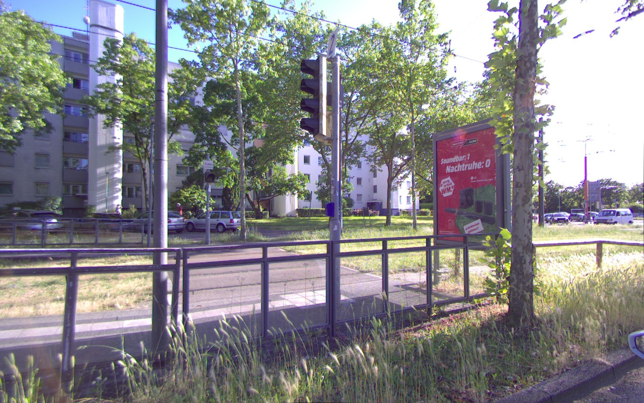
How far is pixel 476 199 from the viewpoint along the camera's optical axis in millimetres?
5286

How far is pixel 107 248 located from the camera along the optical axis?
422 inches

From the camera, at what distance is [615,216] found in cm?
3588

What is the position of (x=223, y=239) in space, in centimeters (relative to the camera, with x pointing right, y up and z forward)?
(-424, -142, 1380)

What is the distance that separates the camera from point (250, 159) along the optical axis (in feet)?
97.4

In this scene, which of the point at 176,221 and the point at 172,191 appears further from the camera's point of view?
the point at 172,191

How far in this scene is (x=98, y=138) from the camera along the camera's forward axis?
3273 centimetres

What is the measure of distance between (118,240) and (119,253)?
2.29 m

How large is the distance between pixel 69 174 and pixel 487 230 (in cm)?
4183

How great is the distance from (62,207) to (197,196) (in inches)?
535

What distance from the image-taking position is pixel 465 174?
5454 millimetres

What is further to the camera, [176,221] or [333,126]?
[176,221]

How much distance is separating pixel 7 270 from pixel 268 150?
18.3 meters

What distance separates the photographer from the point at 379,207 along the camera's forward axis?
5697cm

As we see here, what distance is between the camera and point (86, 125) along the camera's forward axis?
32.6 m

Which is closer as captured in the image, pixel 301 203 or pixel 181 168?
pixel 181 168

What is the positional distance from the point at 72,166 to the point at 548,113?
42795 mm

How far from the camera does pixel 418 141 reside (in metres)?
35.2

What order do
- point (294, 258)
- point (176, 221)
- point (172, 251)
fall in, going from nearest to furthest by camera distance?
point (294, 258) → point (172, 251) → point (176, 221)

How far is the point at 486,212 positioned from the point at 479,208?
113 millimetres

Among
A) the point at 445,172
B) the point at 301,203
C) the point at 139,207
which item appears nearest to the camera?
the point at 445,172

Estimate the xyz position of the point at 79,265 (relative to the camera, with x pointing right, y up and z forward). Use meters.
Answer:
(-5.78, -1.38, 7.78)

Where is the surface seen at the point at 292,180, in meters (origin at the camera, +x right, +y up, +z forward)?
(-3.56, 2.54, 37.29)
